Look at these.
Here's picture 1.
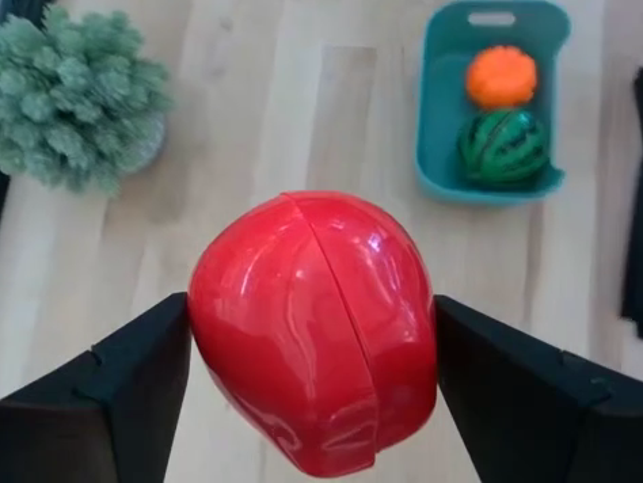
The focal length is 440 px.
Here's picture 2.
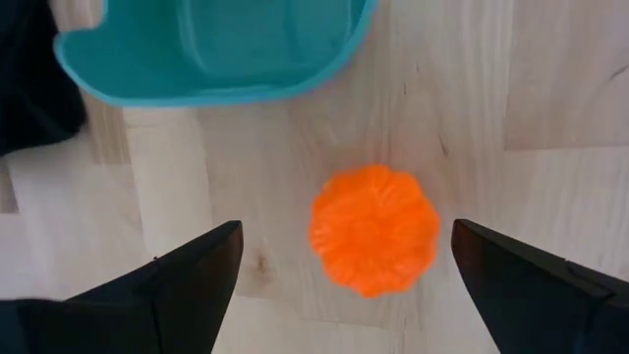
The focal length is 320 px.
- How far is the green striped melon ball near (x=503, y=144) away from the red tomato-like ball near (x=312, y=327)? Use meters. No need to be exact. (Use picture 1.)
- 0.29 m
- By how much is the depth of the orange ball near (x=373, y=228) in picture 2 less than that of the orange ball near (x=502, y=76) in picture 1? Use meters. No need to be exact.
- 0.23 m
